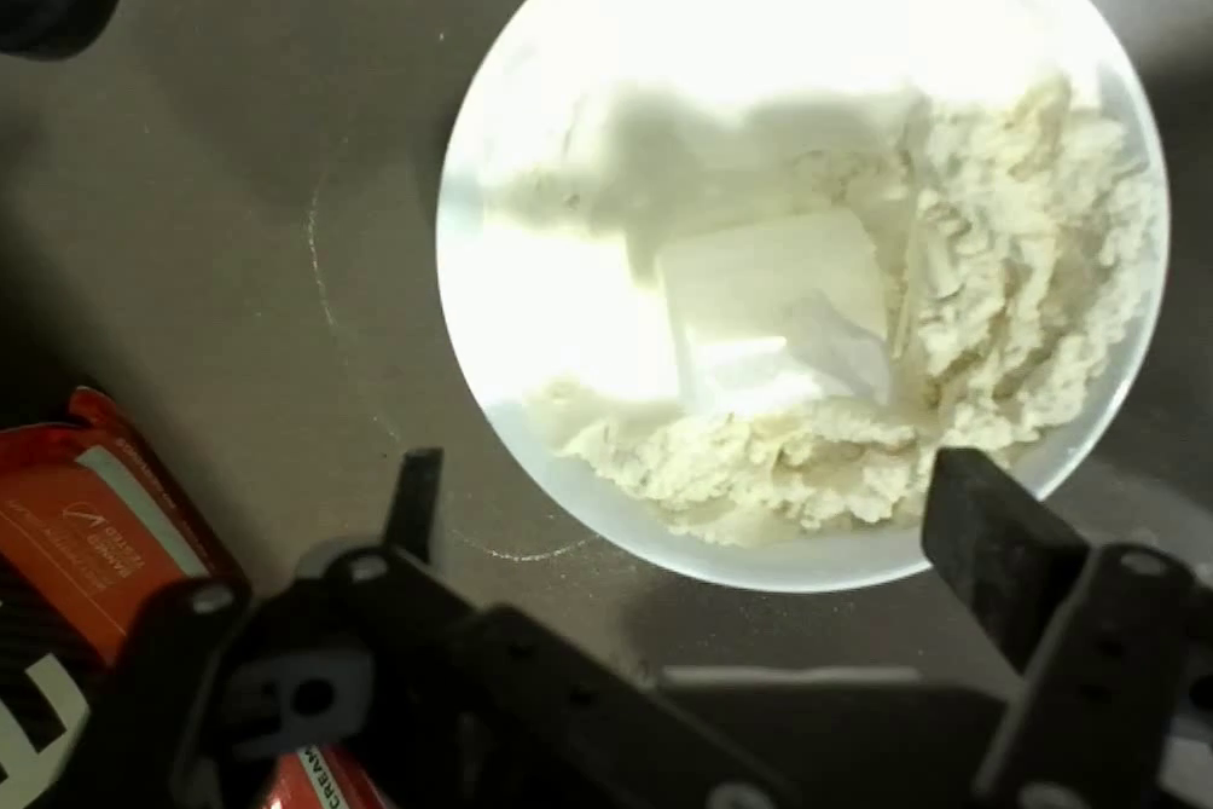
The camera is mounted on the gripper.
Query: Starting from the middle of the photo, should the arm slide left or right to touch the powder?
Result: right
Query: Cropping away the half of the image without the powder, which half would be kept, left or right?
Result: right
